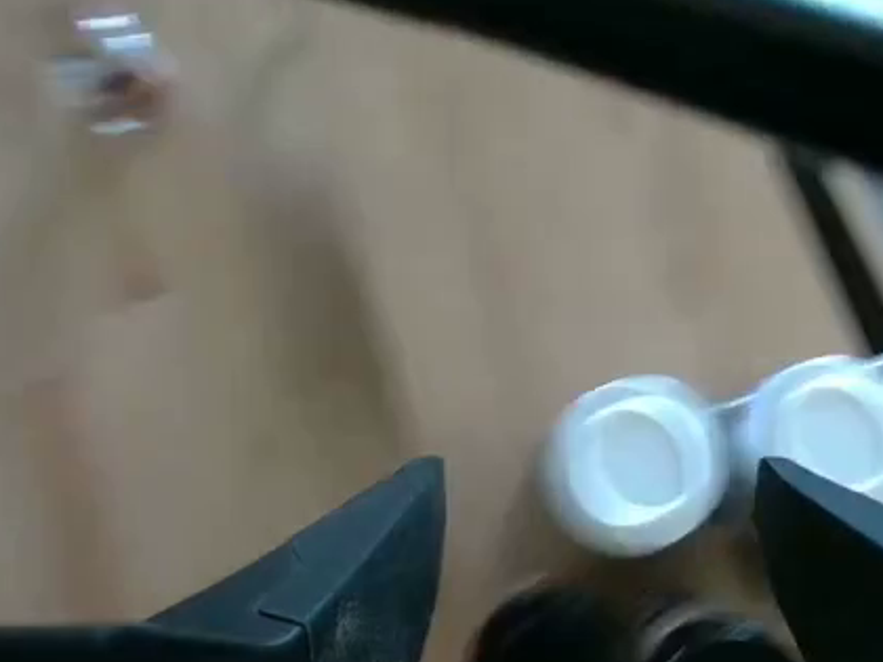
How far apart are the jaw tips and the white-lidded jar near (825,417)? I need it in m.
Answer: Around 0.100m
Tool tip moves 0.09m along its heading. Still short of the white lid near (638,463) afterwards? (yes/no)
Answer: No
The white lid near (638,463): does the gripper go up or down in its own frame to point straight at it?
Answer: Down
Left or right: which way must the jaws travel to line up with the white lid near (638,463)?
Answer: Right
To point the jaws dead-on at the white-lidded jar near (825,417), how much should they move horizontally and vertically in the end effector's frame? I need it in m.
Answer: Right: 0.066m, then down: 0.021m
